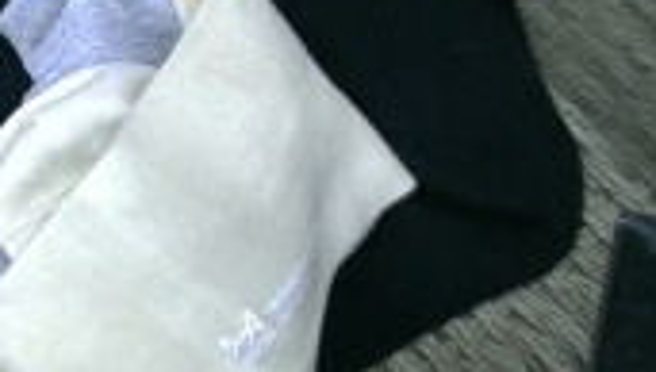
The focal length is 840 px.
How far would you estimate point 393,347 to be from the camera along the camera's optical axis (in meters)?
0.249

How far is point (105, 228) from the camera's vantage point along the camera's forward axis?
0.667 feet

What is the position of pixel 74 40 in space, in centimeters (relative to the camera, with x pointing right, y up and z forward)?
(-7.1, 4.1, 22.6)

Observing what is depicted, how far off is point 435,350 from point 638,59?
106mm

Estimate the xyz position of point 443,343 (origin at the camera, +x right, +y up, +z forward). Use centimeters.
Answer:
(3.1, -4.5, 25.4)

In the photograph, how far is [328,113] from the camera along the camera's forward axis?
0.217 m

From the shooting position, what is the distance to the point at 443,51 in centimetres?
25.8

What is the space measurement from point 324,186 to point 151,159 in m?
0.046

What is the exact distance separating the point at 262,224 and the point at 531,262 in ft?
0.287

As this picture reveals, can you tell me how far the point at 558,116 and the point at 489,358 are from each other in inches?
2.87

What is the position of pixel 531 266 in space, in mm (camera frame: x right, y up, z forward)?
(55, -23, 256)

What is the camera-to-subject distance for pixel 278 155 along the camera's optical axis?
208mm

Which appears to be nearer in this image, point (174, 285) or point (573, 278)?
point (174, 285)

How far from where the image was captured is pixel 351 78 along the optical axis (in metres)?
0.253

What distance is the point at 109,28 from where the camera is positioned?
0.230 m

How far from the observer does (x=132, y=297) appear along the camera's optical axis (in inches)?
7.99

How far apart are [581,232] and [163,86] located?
132 millimetres

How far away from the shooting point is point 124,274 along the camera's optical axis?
7.99 inches

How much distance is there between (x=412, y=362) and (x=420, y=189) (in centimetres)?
5.0

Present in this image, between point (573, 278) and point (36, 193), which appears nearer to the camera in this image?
point (36, 193)

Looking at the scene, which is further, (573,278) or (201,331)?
(573,278)
